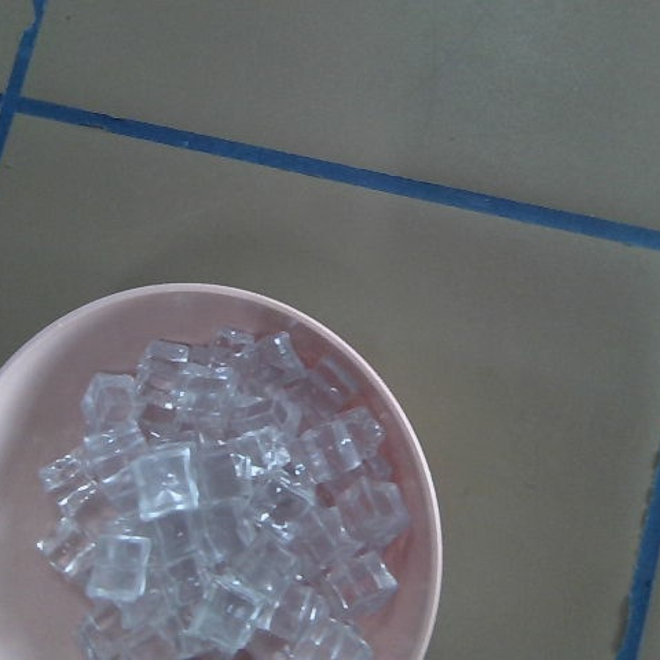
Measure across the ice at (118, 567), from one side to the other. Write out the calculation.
Real size ≈ 2.3 cm
Opposite edges: (94, 564), (145, 571)
Size in the image = sqrt((145 - 94)^2 + (571 - 564)^2) = 51 px
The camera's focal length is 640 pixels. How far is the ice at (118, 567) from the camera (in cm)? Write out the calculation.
Depth = focal length * real size / size in the image = 640 * 2.3 / 51 = 28.9 cm
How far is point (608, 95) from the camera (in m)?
0.343
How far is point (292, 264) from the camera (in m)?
0.354
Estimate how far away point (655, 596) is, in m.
0.318
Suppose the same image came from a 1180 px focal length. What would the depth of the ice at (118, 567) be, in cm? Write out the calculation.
Depth = focal length * real size / size in the image = 1180 * 2.3 / 51 = 53.2 cm
